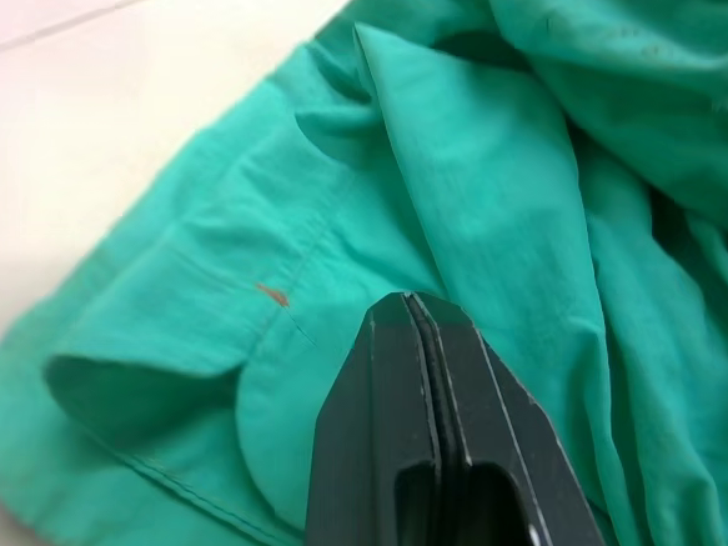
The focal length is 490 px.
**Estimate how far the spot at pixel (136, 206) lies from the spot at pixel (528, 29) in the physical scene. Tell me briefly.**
That's roughly 10.6 centimeters.

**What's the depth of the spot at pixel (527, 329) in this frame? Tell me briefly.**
It's about 9.7 centimeters away.

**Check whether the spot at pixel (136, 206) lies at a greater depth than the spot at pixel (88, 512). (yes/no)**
yes

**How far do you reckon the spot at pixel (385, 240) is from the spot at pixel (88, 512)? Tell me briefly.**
Best guess: 8.0 centimeters.

